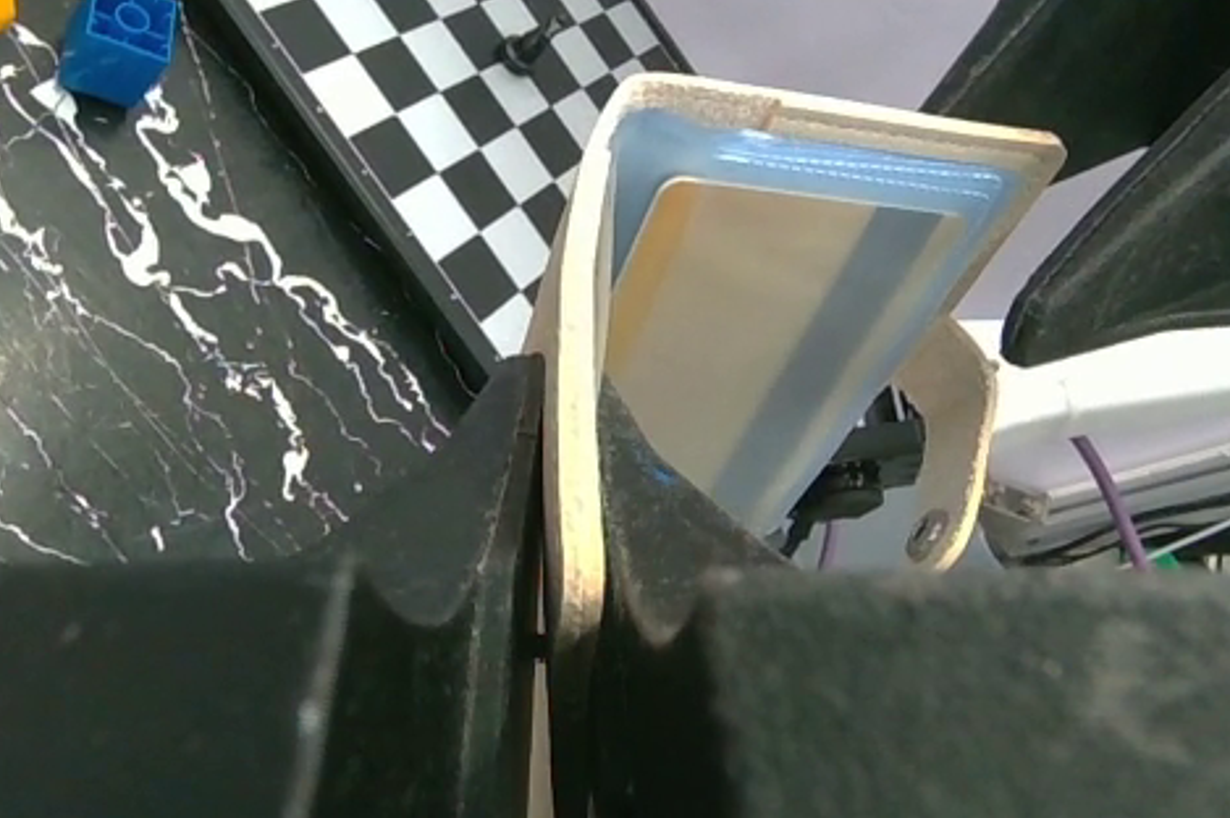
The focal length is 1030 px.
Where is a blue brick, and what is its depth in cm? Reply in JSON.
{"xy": [121, 32], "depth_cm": 40.0}
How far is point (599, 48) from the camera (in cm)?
64.8
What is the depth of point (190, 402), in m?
0.398
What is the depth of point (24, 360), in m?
0.364
